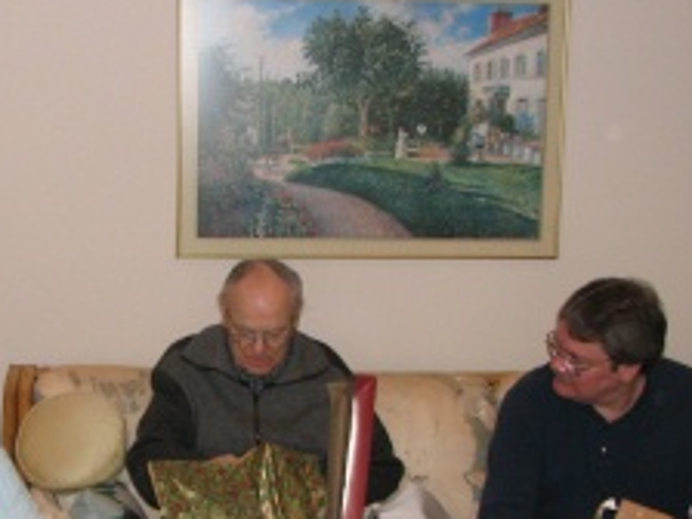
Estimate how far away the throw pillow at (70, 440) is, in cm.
311.5
